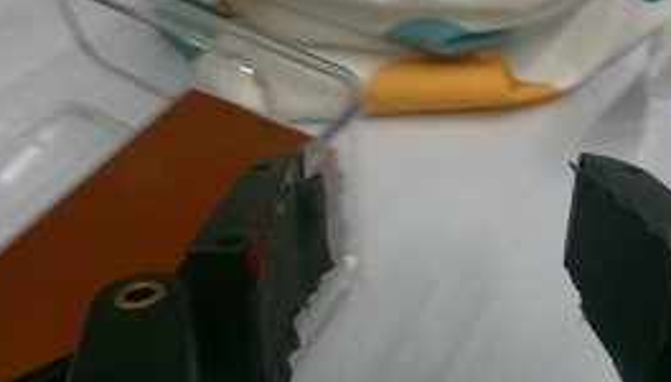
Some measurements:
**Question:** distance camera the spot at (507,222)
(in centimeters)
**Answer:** It's roughly 19 cm from the lens.

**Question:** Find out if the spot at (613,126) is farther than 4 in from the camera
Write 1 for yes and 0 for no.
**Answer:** 1

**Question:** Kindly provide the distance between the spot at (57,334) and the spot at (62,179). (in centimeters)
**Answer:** 12 cm

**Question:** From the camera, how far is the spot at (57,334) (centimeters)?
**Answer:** That's 11 cm.

